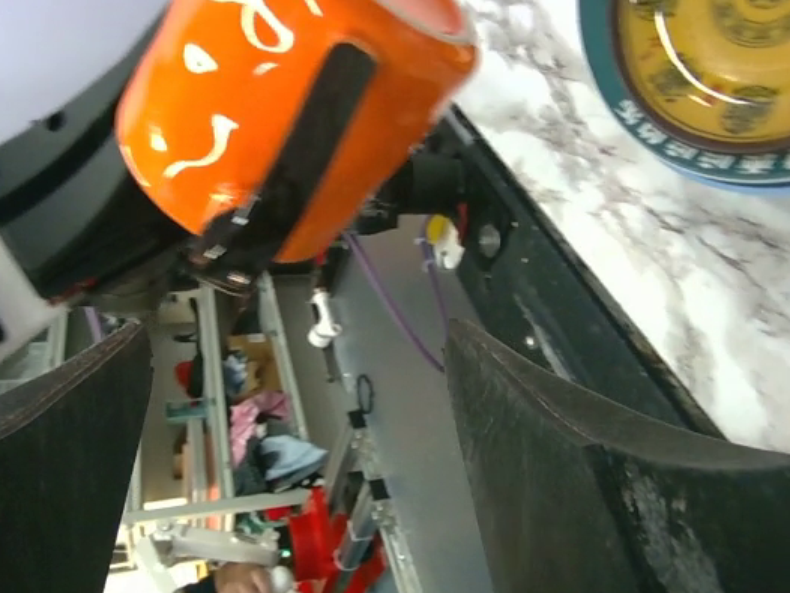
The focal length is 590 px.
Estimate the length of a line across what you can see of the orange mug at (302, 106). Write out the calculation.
Real size ≈ 7.9 cm
Endpoints: (168, 9), (392, 171)
Size in the image = √((392 − 168)² + (171 − 9)²) = 276 px
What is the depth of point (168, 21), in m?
0.17
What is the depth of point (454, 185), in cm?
57.5
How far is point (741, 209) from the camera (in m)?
0.31
